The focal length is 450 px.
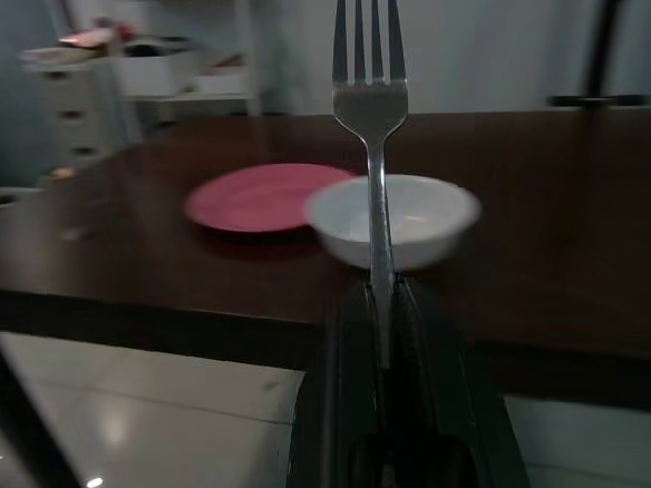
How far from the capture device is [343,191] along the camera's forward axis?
0.413m

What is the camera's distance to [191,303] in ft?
1.156

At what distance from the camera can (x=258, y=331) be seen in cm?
33.0

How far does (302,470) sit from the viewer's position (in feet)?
0.198

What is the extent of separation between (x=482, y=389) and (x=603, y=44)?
107.0 centimetres

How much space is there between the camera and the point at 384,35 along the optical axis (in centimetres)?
14.1

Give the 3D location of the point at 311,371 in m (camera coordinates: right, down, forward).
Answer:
(-0.002, 0.021, 0.075)

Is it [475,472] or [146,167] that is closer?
[475,472]

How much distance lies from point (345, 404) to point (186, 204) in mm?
516

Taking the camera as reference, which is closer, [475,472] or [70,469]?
[475,472]

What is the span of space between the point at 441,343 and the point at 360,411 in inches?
0.81

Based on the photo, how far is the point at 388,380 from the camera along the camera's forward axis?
3.46 inches

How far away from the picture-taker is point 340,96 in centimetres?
13.0

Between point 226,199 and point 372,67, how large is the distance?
0.421 meters

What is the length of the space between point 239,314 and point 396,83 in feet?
0.787

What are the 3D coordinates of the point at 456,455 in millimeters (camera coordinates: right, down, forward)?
(19, 30, 64)

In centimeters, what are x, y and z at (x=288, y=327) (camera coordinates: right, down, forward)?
(-2.6, 5.8, 31.9)

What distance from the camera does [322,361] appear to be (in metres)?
0.074

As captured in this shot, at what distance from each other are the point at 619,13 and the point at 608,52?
0.071 meters

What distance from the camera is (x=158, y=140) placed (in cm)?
87.9
